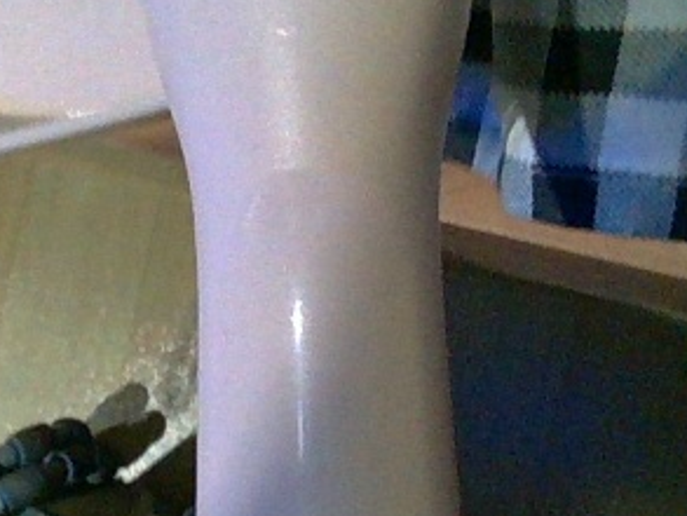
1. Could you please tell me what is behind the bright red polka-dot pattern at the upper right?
The pattern at the upper right is actually checked in blue, black and whitish tones, not red polka dots.
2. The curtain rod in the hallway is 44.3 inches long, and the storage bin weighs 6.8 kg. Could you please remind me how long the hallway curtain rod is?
The hallway curtain rod is 44.3 inches long.
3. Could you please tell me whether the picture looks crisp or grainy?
Grainy and somewhat soft
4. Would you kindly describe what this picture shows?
A pale, glossy object with a narrowed middle stands upright in the foreground, with wooden surfaces, a checked pattern and some dark rounded shapes behind it.
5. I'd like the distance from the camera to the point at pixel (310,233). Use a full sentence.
The point at pixel (310,233) is at a depth of 8.1 centimeters.
